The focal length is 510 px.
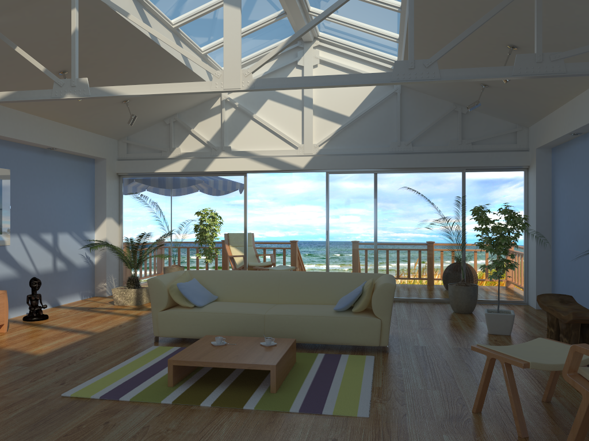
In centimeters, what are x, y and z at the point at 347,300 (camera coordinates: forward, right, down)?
(477, 49, 74)

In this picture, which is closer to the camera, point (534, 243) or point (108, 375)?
point (108, 375)

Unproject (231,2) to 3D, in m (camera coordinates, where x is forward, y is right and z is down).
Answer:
(3.99, -0.49, -1.71)

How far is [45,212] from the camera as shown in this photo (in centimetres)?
697

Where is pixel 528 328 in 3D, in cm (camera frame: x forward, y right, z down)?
(572, 262, 122)

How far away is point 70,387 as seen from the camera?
3713 millimetres

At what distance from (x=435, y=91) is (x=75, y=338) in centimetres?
565

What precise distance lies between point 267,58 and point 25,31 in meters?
2.47

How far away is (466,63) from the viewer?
5746 millimetres

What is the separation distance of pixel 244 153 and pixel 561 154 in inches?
177

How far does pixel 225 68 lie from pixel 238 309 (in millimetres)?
2269

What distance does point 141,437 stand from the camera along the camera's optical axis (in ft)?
9.35

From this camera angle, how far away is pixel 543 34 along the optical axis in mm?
4371

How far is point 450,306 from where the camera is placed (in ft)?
23.5

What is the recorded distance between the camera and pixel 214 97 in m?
8.20

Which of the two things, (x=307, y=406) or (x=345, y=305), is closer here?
(x=307, y=406)

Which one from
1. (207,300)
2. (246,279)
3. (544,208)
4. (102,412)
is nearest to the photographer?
(102,412)

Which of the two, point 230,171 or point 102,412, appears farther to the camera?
point 230,171

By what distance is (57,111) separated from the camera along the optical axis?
21.6 feet

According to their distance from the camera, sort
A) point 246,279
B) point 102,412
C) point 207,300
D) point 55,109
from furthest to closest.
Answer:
point 55,109 > point 246,279 > point 207,300 > point 102,412

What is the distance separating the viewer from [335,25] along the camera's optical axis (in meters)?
7.12

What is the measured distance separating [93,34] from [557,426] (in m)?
5.24

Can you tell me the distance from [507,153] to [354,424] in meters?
5.52
